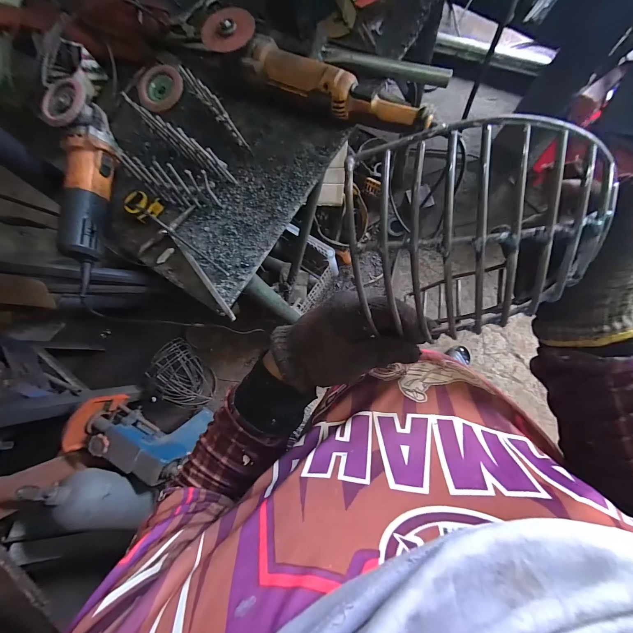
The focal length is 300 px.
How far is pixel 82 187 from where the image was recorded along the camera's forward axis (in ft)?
1.55

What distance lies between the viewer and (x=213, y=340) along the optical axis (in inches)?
56.42

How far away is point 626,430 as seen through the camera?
253mm

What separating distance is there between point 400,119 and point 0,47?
0.81m

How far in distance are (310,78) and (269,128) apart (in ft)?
0.36

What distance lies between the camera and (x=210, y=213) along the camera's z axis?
50.5 centimetres

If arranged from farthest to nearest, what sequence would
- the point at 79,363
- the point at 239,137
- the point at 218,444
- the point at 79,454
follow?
the point at 79,363 > the point at 79,454 > the point at 239,137 > the point at 218,444

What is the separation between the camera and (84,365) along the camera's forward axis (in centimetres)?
145.6

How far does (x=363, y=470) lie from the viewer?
22.9 cm

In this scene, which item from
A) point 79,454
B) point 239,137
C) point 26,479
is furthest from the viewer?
point 79,454

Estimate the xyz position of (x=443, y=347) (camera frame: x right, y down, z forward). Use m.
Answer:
(0.542, 0.134, 1.257)

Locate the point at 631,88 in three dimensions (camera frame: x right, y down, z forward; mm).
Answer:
(1032, -747, 966)

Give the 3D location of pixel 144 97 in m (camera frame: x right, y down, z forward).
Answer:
(-0.327, -0.415, 0.559)

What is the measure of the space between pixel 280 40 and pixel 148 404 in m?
1.49

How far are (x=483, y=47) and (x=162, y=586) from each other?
1.99m

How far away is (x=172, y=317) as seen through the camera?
58.75 inches

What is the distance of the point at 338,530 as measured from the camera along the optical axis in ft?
0.58

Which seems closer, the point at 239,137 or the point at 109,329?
the point at 239,137

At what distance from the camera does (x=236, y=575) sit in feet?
0.54

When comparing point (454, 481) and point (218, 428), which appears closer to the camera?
point (454, 481)

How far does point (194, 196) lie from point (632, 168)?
1.67 meters

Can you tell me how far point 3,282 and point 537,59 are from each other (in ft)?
6.89
